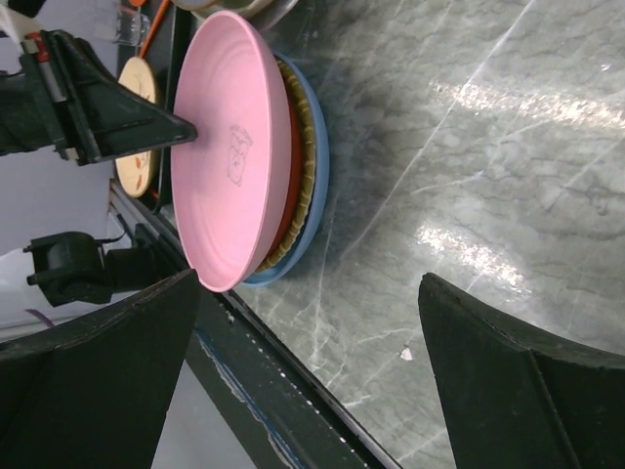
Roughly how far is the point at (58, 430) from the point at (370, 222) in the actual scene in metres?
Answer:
0.212
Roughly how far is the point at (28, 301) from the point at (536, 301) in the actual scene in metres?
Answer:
0.520
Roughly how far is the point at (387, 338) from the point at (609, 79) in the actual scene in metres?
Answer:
0.182
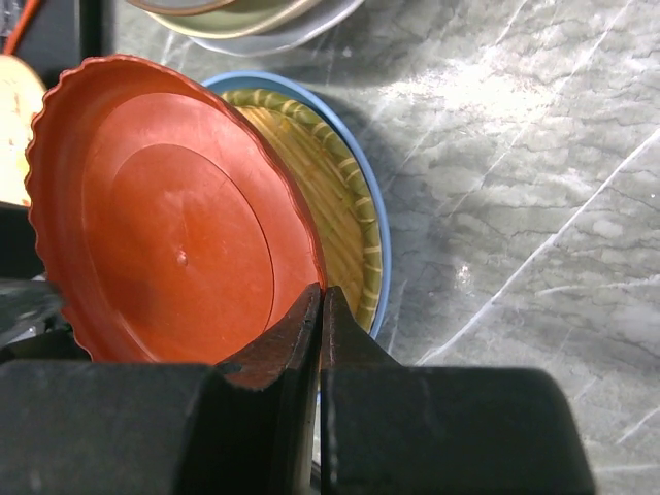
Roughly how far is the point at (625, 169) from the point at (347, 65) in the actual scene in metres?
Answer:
0.140
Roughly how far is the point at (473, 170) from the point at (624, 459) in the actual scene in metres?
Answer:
0.142
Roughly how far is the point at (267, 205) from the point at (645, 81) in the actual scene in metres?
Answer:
0.150
